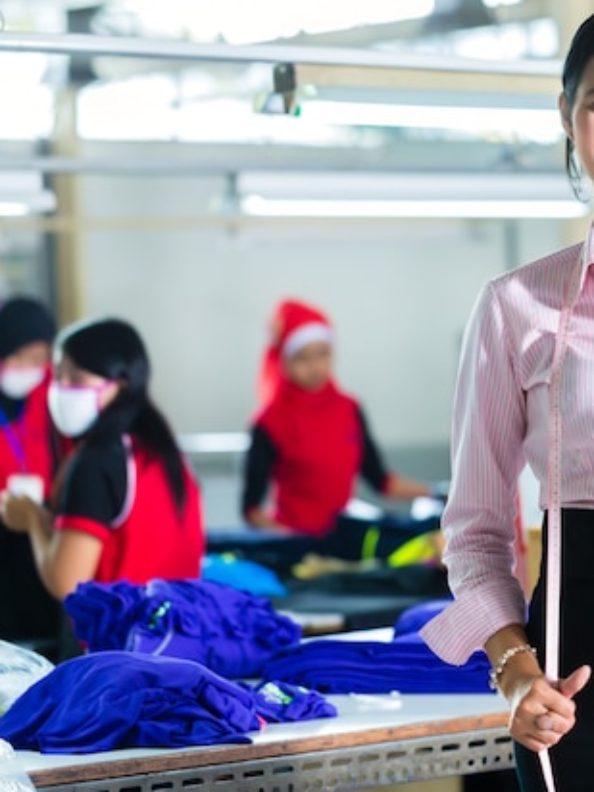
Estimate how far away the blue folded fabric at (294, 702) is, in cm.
325.6
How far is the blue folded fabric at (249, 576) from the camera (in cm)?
559.4
